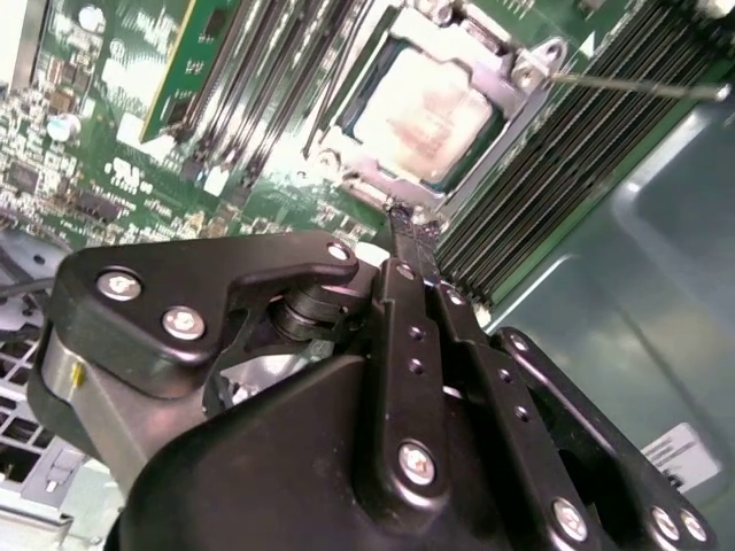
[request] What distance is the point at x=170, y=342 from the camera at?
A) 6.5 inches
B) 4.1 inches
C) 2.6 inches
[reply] C
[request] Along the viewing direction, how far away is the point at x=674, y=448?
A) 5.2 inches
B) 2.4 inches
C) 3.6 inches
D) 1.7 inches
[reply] A
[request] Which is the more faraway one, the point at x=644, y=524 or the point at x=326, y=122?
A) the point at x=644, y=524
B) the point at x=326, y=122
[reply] B
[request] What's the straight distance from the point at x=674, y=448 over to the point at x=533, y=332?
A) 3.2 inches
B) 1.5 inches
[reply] A
